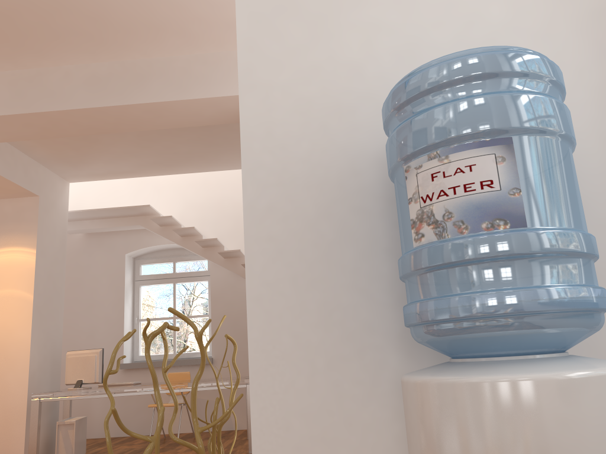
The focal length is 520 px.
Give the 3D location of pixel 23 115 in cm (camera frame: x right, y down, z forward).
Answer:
(-228, -91, 428)

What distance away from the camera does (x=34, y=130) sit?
4.56 meters

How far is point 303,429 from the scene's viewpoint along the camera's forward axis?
125cm

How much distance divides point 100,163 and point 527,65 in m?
6.21

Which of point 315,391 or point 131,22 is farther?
point 131,22

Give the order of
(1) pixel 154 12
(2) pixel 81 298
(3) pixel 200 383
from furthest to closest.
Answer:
(2) pixel 81 298
(3) pixel 200 383
(1) pixel 154 12

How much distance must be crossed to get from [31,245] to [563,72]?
20.1 feet

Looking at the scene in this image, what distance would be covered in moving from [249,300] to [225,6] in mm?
3007

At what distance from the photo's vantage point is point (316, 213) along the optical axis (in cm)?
137

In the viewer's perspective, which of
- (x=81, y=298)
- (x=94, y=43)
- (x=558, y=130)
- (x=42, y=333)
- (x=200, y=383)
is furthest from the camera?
(x=81, y=298)

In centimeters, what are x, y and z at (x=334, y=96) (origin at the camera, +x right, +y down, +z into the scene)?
(9, -36, 144)

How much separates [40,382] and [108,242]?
8.55 ft

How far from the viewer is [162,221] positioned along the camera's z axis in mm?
7120

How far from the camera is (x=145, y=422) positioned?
7.42 metres

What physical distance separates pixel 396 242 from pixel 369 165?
8.6 inches

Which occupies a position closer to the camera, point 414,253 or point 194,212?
point 414,253

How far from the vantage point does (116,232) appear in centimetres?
811

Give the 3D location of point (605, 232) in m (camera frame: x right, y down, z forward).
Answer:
(0.76, 0.01, 1.31)

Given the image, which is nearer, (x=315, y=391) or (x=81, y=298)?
(x=315, y=391)

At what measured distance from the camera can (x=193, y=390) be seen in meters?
1.51

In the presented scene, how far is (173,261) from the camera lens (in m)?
8.29

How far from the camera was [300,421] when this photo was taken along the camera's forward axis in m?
1.25

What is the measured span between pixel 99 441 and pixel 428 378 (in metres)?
7.34
